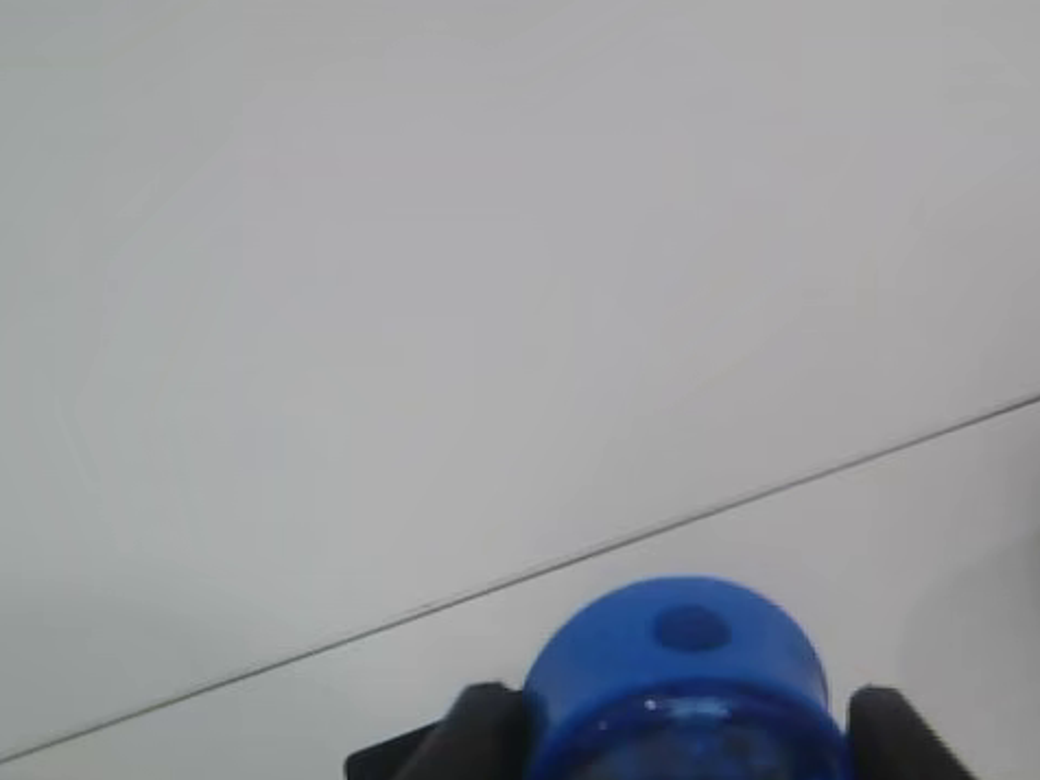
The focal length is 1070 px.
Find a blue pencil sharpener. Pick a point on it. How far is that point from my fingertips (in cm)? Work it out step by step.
Where the fingertips would meet: pixel (685, 766), depth ≈ 12.0 cm
Blue pencil sharpener: pixel (689, 772), depth ≈ 10.4 cm
Ahead = object depth - fingertip depth = 10.4 - 12.0 = -1.6 cm
Right of the fingertips ≈ 0.0 cm
Down from the fingertips ≈ -0.4 cm
Total distance = √(ahead² + right² + down²) = √((-1.6)² + 0.0² + (-0.4)²) = 1.6 cm
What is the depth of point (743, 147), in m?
0.40
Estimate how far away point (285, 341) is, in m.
0.35
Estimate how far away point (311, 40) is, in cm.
43.5
